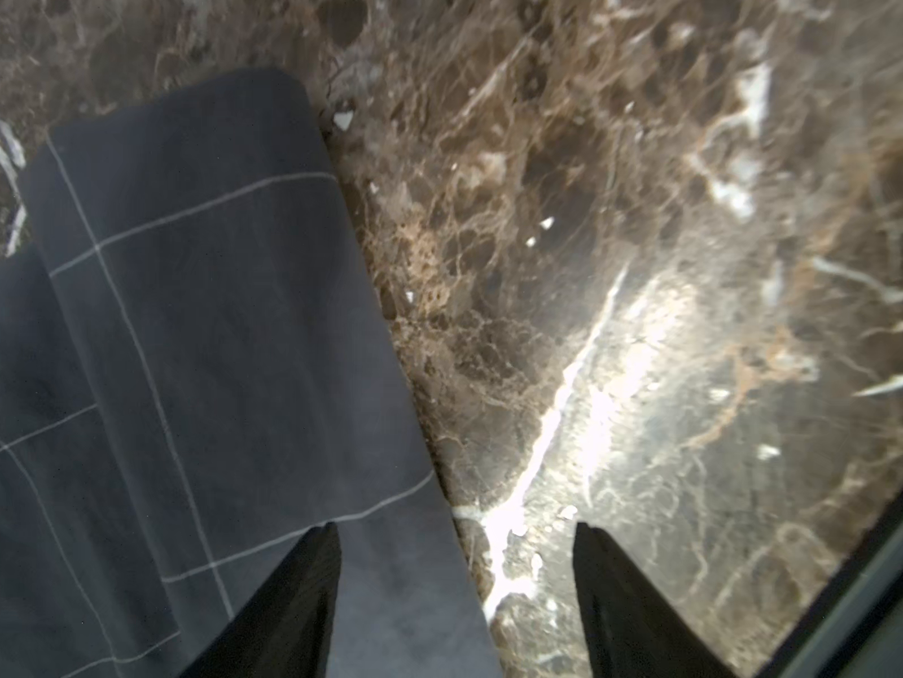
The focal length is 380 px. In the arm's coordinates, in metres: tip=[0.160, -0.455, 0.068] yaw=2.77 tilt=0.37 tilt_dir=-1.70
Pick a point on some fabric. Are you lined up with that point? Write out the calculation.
Fabric: pixel (144, 377)
Where the gripper would land: (476, 455)
Gap right in the picture ≈ -0.119 m
Gap up in the picture ≈ 0.031 m
Picture right, in the arm's axes = (cos(yaw), sin(yaw)) = (cos(2.77), sin(2.77)) = (-0.932, 0.363)
Picture up, in the arm's axes = (-sin(yaw), cos(yaw)) = (-0.363, -0.932)
Move = gap right * picture right + gap up * picture up = -0.119 * (-0.932, 0.363) + 0.031 * (-0.363, -0.932) = (0.100, -0.072) m
Goal = tip + move = (0.160, -0.455) + (0.100, -0.072) = (0.260, -0.527) m
Length of the move = sqrt(0.100^2 + (-0.072)^2) = 0.123 m
Lined up (within 0.02 m)? 0.123 >= 0.02, so no
